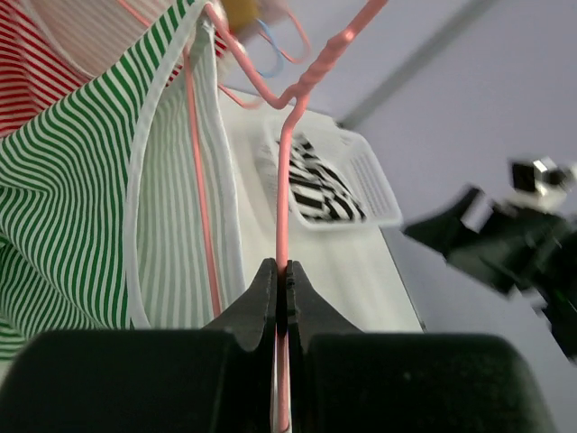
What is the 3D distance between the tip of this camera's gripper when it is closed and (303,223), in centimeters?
49.0

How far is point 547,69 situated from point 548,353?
60.1cm

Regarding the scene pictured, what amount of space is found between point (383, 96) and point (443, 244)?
0.719m

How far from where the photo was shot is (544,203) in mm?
402

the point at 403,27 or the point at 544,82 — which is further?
the point at 403,27

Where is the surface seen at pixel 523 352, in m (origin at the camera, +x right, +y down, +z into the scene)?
(0.521, 0.296, 0.776)

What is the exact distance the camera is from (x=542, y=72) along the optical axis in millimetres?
743

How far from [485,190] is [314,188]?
1.374 ft

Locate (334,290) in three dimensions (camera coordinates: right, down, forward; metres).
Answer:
(0.094, 0.149, 0.749)

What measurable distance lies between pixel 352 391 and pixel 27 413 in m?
0.028

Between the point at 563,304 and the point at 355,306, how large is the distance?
1.322 ft

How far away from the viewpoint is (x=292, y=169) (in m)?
0.787

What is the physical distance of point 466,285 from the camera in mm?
868

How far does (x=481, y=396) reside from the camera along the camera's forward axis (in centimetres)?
3.1

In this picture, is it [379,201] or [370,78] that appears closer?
[379,201]

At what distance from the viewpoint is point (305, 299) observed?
3.80 inches

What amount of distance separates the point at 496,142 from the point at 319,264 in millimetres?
505

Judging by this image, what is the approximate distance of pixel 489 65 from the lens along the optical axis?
32.42 inches

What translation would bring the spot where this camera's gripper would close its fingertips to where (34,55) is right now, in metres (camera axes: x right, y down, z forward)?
(-0.260, -0.188, 0.208)

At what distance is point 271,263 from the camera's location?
0.439 feet

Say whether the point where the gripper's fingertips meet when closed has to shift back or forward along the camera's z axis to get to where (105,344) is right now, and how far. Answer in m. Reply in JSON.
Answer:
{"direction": "back", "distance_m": 0.116}

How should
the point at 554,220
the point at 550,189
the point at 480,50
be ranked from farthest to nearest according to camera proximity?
1. the point at 480,50
2. the point at 550,189
3. the point at 554,220

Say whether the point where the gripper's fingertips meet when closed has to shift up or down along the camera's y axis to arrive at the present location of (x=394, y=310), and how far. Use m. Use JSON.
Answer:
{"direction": "down", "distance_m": 0.198}

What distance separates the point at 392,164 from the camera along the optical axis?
1.028 metres

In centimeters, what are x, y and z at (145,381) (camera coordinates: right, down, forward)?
(-1.3, 1.5, 3.1)

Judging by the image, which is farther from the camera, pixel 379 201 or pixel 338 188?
pixel 379 201

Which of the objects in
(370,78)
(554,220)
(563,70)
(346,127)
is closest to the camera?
(554,220)
